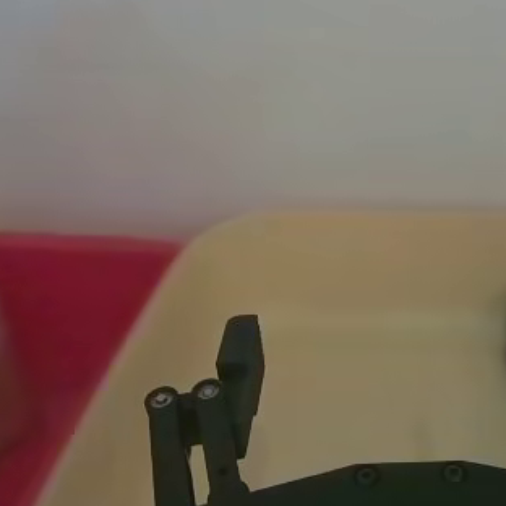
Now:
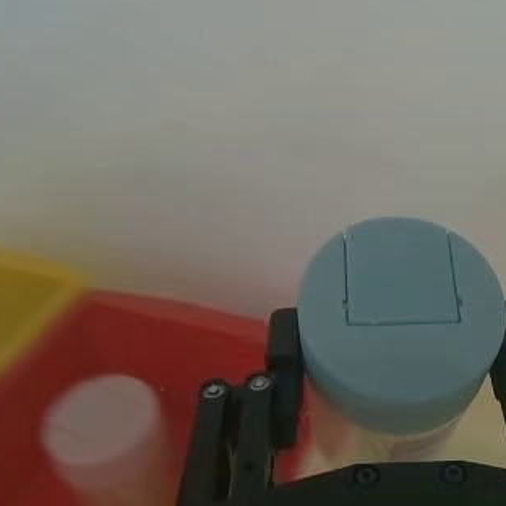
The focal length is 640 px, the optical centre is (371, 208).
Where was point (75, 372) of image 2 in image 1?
out of view
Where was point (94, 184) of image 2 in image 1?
out of view
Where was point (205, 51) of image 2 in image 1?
out of view
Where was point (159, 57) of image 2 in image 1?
out of view
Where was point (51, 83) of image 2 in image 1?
out of view
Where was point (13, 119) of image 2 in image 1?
out of view
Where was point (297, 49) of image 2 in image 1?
out of view
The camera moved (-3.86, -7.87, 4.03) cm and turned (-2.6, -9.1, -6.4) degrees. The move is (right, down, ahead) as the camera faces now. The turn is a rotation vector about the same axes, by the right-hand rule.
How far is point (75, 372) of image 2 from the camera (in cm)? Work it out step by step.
Match in image 1: out of view, so can't triangulate
Depth by eye ≈ 37.6 cm
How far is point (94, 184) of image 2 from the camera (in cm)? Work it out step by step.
Match in image 1: out of view, so can't triangulate
Depth by eye ≈ 39.7 cm
